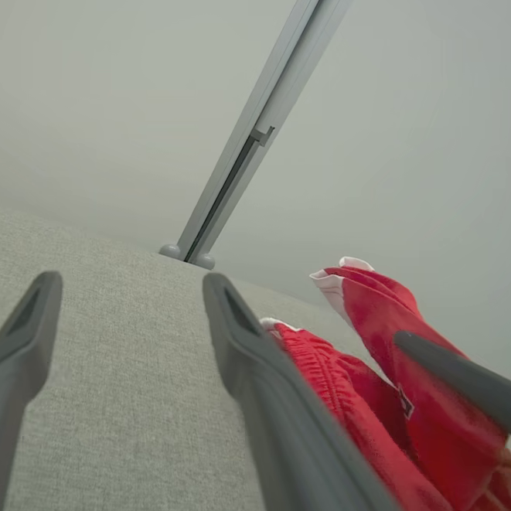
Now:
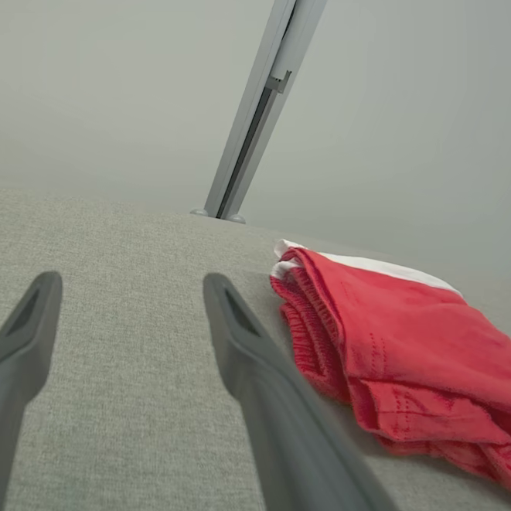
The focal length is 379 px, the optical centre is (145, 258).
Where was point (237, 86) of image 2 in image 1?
[223, 134]
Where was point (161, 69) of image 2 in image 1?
[152, 106]
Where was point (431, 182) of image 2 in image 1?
[391, 246]
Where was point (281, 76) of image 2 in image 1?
[264, 130]
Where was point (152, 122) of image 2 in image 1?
[137, 155]
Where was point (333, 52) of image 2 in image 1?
[315, 116]
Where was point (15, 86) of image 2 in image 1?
[3, 101]
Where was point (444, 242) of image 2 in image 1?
hidden
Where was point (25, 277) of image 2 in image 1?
out of view
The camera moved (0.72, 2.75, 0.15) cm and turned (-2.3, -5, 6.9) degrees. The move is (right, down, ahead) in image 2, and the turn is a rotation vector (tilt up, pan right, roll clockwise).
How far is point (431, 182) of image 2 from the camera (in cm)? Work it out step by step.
Match in image 1: (391, 246)
Lens distortion: too large to triangulate
Estimated depth ≈ 69.2 cm
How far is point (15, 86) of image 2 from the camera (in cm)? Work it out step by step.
Match in image 1: (3, 101)
Lens distortion: small
Corrected for the turn = (3, 101) rotated by (2.3, 5, -6.9) degrees = (19, 104)
Disparity in y = 104 − 86 = 18 px
Pixels from centre = 104 − 258 = -154 px
Depth = (focal length × move down − pixels from centre × move ahead) / disparity = (379 × 2.75 − (-154) × 0.15) / 18 = (1042.25 − (-23.1)) / 18 = 1065.35 / 18 = 59.2 cm
